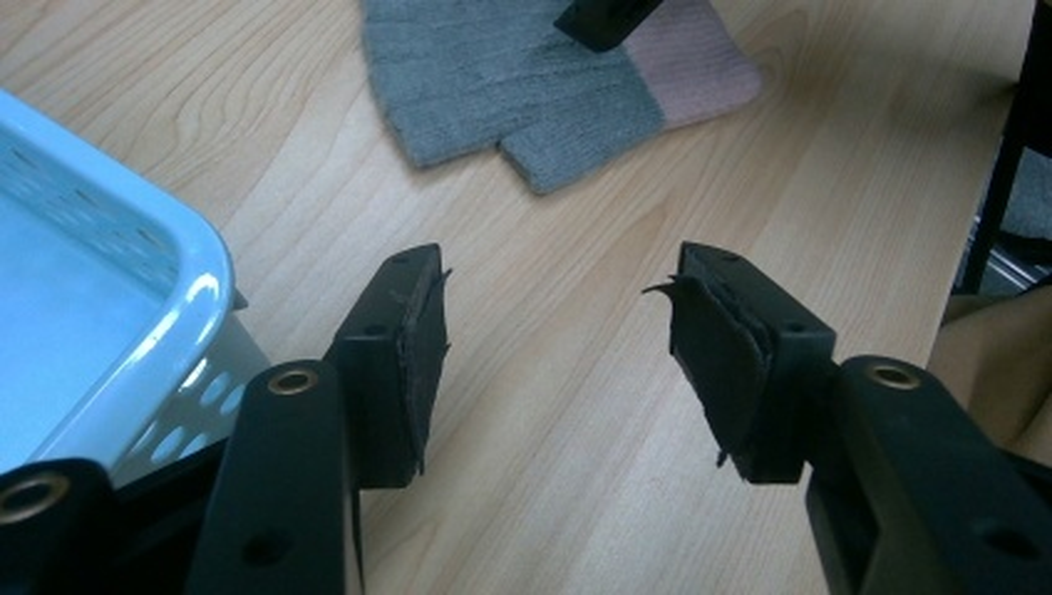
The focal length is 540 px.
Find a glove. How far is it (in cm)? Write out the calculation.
Pixel: (497, 85)
Endpoints: (375, 97), (753, 97)
Apparent size = 753 - 375 = 378 px
Physical size ≈ 16.6 cm
Distance from the camera = focal length · physical size / apparent size = 540 · 16.6 / 378 = 23.7 cm
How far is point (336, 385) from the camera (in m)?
0.073
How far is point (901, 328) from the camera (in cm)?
21.7
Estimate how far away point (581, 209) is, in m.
0.209
